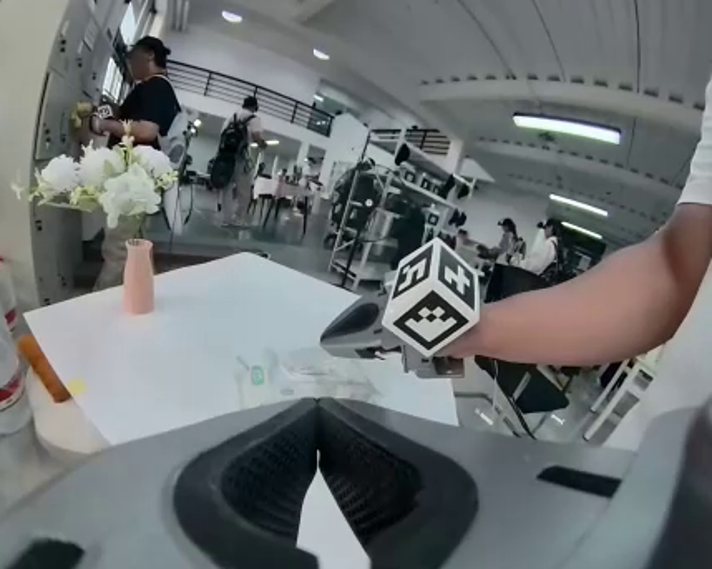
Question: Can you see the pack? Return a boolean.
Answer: true

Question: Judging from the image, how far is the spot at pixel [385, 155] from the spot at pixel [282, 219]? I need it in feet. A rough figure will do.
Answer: 7

